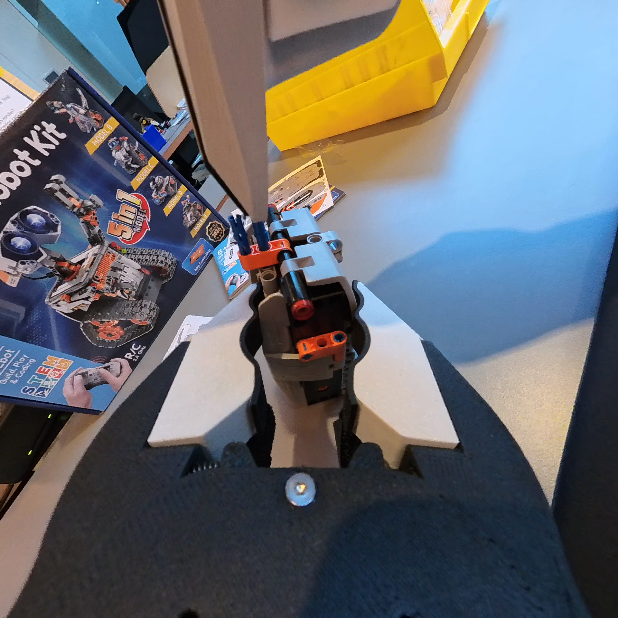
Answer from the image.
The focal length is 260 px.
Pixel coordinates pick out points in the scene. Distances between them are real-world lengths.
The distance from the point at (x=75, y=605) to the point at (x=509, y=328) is 0.192 meters.
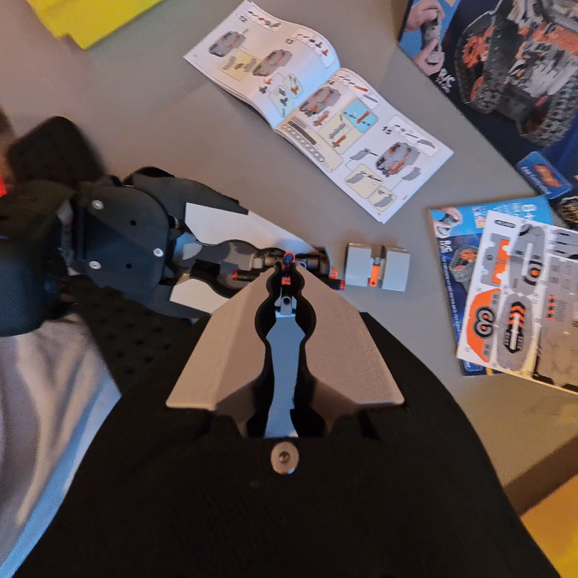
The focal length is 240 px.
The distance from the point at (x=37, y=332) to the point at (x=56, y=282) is 0.242 meters.
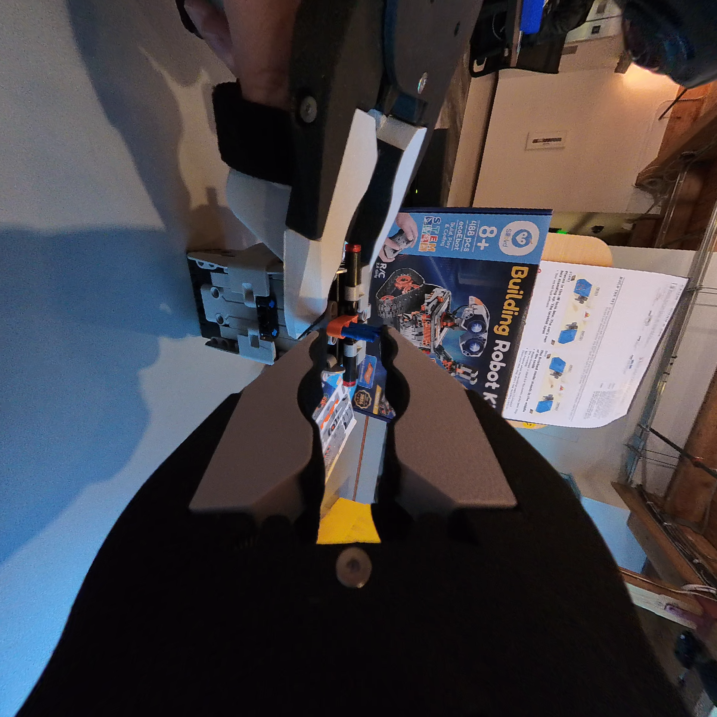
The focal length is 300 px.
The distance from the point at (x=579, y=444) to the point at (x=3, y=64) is 5.289 meters.
